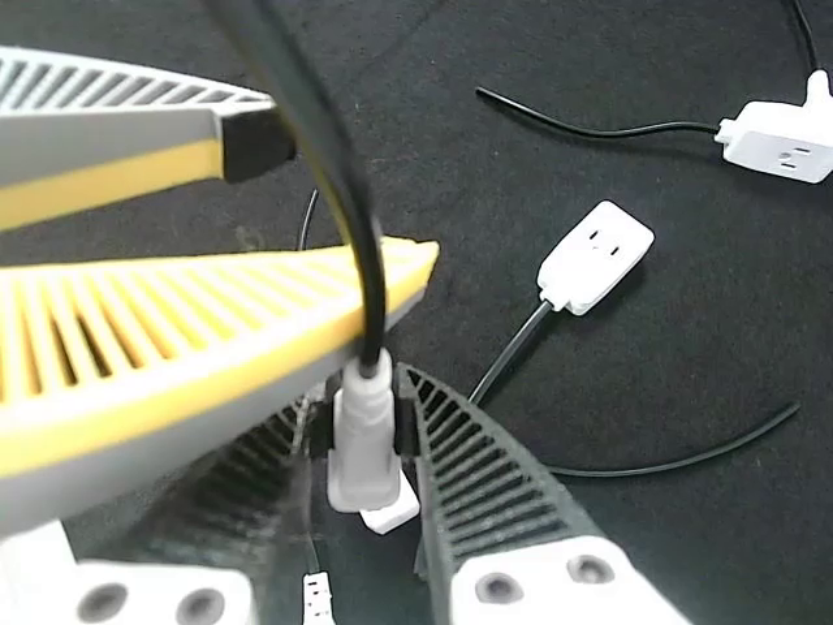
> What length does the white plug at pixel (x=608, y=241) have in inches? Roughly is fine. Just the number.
2
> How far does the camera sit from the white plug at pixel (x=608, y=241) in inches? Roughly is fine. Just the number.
11
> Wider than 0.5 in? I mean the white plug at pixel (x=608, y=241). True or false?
True
